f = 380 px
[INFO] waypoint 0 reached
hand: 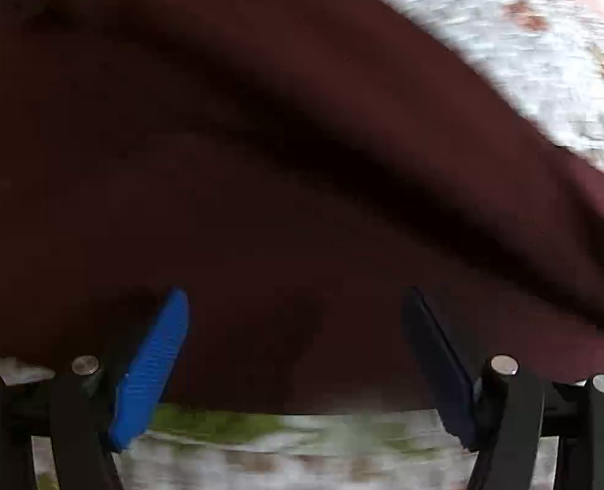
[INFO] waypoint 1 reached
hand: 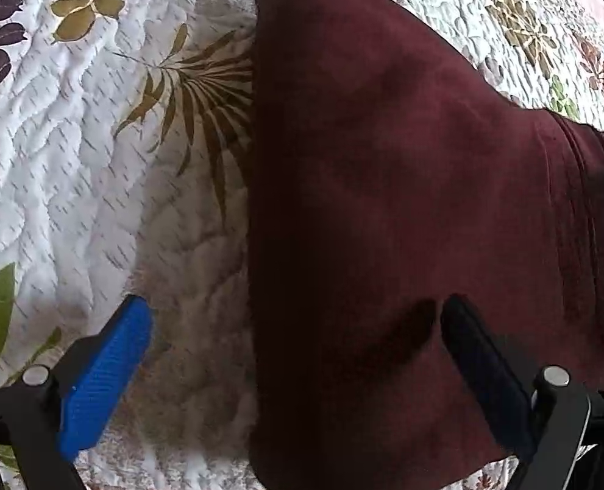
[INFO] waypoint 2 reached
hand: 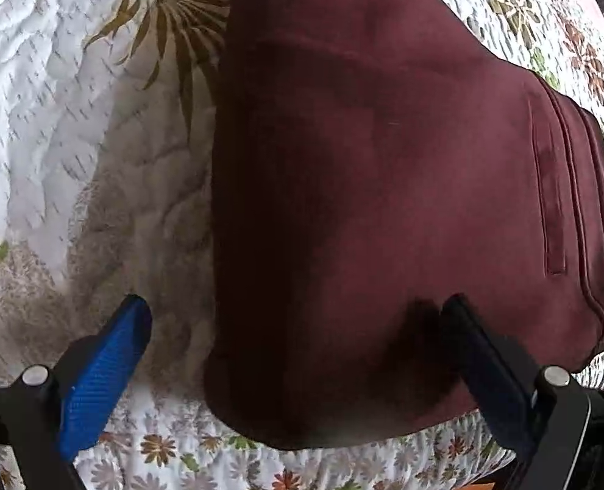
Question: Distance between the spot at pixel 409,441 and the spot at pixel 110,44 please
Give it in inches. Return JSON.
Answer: {"result_in": 9.5}

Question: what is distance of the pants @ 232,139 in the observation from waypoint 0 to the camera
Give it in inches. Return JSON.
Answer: {"result_in": 6.5}

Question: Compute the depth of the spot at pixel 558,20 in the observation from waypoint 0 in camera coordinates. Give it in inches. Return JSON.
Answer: {"result_in": 14.0}

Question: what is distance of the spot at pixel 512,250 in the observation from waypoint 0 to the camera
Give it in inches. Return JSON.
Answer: {"result_in": 7.1}

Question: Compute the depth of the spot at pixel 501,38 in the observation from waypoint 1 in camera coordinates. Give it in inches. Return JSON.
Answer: {"result_in": 11.5}

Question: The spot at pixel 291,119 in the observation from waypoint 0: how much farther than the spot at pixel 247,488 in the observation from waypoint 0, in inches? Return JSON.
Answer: {"result_in": 2.2}

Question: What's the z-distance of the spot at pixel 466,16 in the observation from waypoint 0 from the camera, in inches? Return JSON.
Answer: {"result_in": 11.1}

